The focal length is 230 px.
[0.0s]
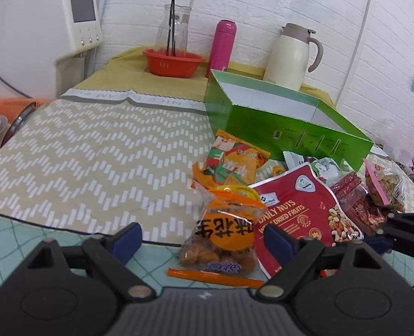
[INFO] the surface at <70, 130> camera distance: 11 inches
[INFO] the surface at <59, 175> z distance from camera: 8 inches
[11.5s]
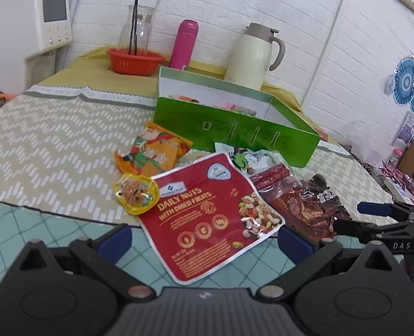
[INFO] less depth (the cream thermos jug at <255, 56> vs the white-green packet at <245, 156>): the white-green packet
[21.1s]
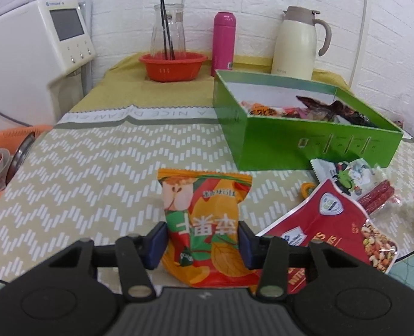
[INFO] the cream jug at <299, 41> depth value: 21 inches
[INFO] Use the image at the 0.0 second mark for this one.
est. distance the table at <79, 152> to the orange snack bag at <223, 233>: 8 inches
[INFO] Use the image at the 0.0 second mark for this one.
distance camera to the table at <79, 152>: 9 inches
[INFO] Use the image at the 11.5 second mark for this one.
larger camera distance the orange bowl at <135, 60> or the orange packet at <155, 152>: the orange bowl
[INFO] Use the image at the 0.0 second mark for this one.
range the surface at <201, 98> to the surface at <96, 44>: 16 inches
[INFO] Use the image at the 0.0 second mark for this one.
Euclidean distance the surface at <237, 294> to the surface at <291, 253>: 2 inches
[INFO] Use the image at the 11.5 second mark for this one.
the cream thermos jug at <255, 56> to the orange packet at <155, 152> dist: 22 inches
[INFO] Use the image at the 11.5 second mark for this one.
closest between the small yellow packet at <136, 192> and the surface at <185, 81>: the small yellow packet at <136, 192>
